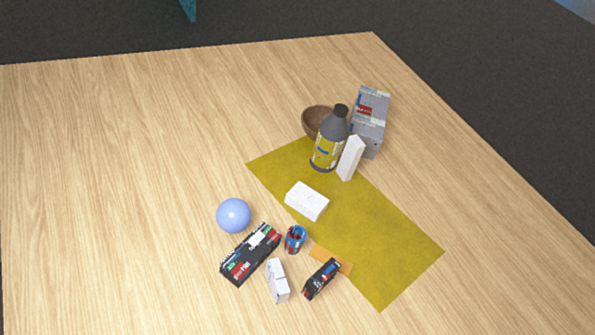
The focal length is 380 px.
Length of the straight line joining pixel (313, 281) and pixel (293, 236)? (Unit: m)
0.109 meters

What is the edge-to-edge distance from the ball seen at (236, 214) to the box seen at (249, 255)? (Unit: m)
0.015 meters

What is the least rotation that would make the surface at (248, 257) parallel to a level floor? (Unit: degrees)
0°

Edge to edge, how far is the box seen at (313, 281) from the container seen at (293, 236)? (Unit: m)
0.054 meters

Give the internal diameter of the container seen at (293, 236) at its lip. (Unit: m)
0.027 meters

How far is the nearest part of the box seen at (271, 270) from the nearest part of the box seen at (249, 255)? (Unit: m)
0.013 meters

